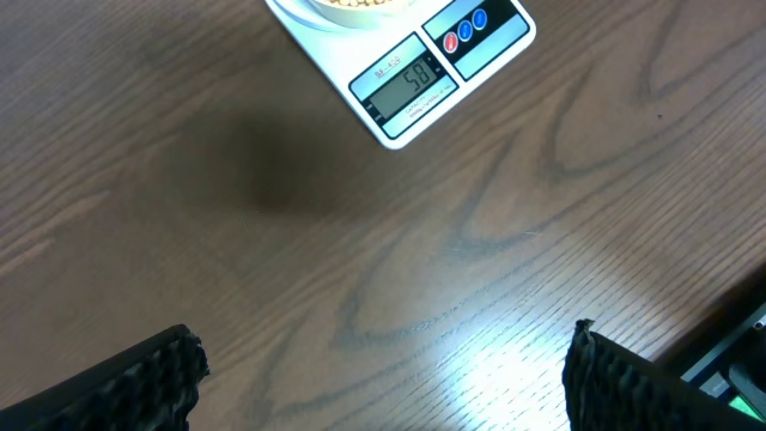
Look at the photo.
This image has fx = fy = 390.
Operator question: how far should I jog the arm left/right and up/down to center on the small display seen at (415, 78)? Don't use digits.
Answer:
Two centimetres right, then four centimetres up.
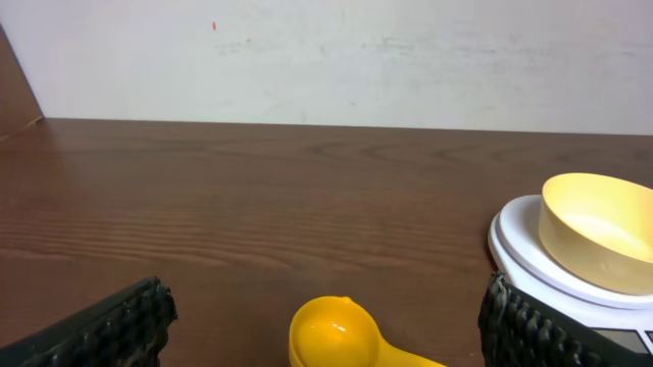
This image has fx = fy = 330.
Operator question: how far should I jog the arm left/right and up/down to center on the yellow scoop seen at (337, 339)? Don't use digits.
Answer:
One centimetre right, then fourteen centimetres down.
